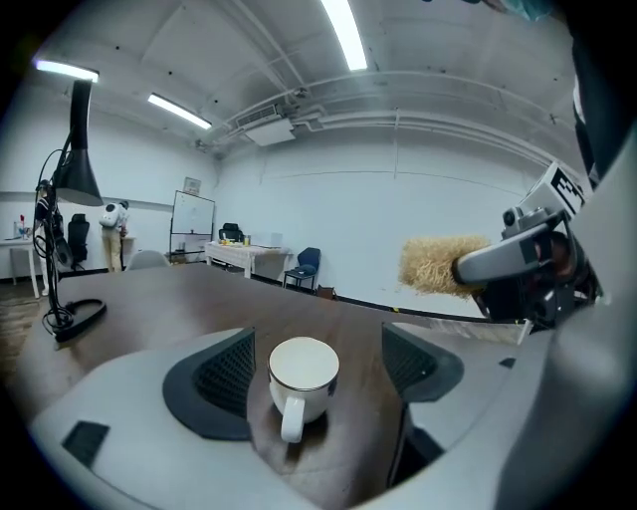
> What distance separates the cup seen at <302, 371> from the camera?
12.2 cm.
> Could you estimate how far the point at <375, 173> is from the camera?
206.9 cm.
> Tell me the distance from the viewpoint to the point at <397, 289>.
203.1 cm.
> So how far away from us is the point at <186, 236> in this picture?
287.4 cm.
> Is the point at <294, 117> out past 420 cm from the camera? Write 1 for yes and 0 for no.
0
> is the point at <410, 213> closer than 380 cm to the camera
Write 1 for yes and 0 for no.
1
